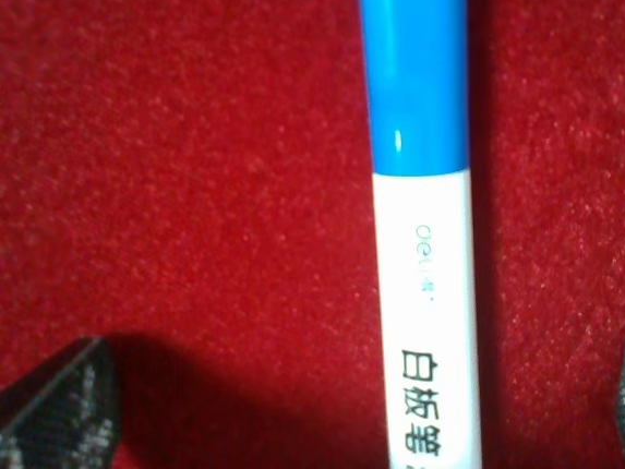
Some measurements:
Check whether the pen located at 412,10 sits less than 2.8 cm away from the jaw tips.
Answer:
Nope.
